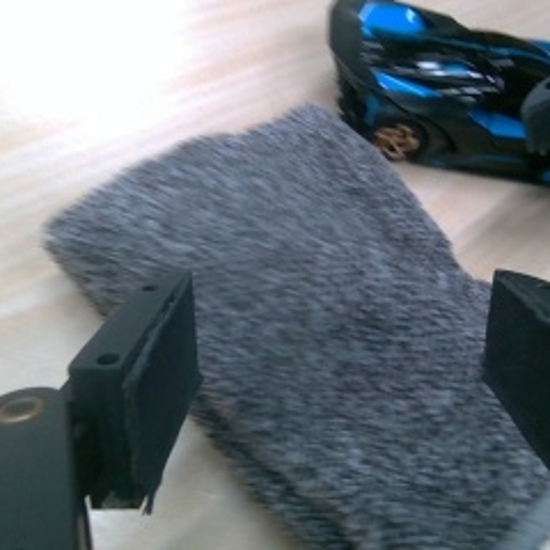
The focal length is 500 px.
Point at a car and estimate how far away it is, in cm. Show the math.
Position in the image: (436, 76)
Endpoints: (477, 170), (501, 35)
Size in the image = sqrt((501 - 477)^2 + (170 - 35)^2) = 137 px
Real size: about 5.6 cm
Depth = focal length * real size / size in the image = 500 * 5.6 / 137 = 20.4 cm
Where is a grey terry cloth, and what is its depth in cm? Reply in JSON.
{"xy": [349, 411], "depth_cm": 11.2}
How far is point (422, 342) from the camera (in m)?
0.126
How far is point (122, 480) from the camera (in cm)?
6.7
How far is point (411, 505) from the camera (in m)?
0.104
